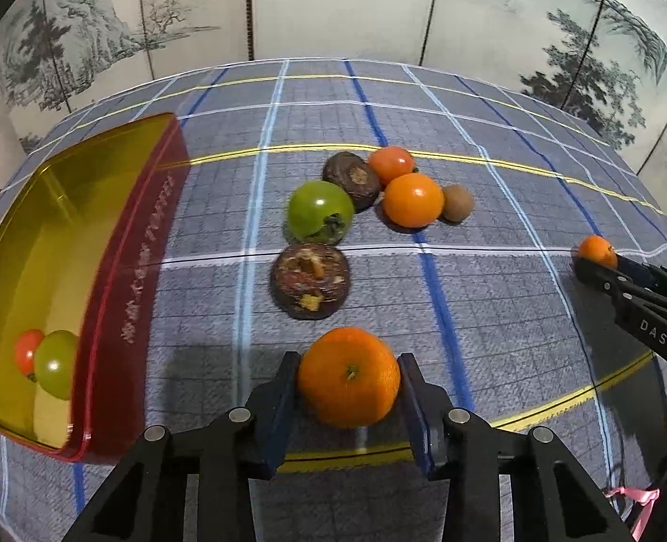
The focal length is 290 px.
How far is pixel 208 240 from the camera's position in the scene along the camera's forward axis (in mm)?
169

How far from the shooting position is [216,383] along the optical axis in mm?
121

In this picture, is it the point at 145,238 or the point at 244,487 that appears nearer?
the point at 244,487

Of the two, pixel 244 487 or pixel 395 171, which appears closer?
pixel 244 487

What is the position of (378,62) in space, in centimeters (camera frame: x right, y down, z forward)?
(7.7, -37.9, 42.4)

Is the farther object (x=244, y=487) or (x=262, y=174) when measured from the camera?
(x=262, y=174)

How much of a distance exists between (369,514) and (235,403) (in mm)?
78

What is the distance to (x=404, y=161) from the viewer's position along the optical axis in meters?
0.182

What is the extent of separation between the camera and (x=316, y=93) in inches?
12.21

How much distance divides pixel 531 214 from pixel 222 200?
0.807 ft

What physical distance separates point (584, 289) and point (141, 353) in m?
0.294

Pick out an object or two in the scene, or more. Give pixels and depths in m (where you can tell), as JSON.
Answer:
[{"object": "red tomato", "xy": [27, 350]}, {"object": "green persimmon", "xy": [321, 210], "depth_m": 0.145}, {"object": "red-orange fruit", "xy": [391, 164], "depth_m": 0.182}, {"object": "mandarin", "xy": [350, 376], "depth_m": 0.095}, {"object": "red toffee tin", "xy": [124, 305], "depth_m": 0.111}, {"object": "kiwi", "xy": [457, 202], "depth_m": 0.173}]

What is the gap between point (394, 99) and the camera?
312 millimetres

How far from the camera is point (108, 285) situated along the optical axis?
100 mm

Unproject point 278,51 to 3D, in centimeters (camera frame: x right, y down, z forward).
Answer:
(-16.6, -62.9, 64.9)

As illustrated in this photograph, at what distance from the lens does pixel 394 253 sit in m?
0.168

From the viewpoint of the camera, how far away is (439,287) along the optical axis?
15.6cm

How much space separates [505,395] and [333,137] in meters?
0.236
